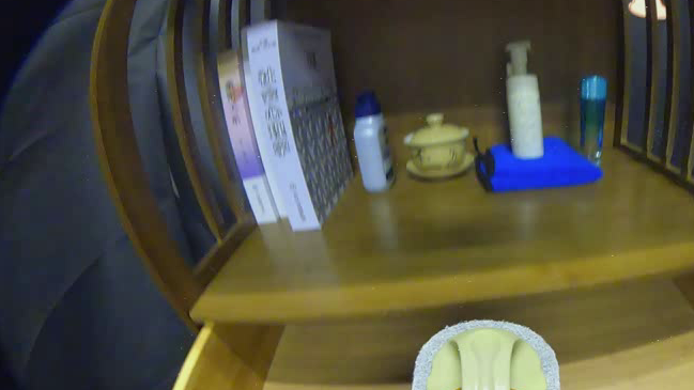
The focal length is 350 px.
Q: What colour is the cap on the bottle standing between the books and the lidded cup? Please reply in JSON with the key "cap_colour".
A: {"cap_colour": "dark blue"}
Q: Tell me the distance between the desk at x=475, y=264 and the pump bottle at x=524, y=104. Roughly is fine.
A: 256 mm.
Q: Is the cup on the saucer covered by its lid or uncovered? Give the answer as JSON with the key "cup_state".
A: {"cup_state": "covered"}
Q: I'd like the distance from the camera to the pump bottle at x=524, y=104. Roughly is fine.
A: 374 mm.
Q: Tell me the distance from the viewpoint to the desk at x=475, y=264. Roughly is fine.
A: 247 mm.
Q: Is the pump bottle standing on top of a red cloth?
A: No, the cloth under the pump bottle is blue.
